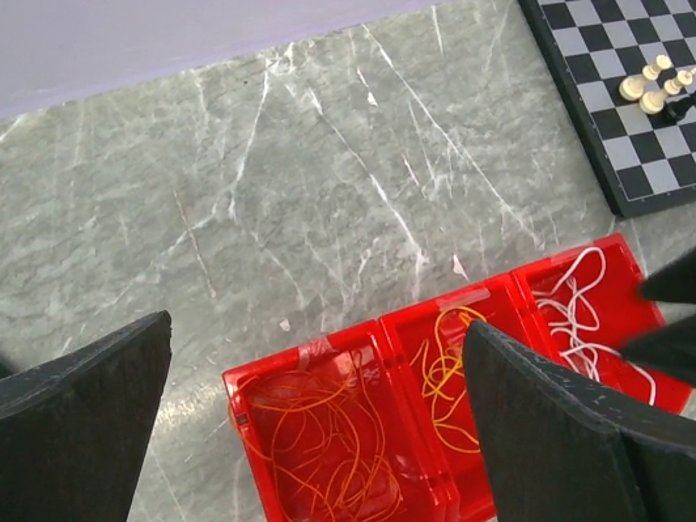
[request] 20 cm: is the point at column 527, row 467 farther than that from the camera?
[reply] No
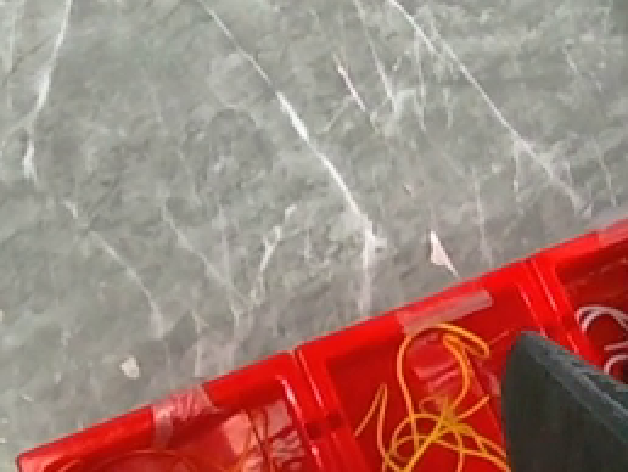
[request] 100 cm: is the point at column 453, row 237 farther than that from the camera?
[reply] No
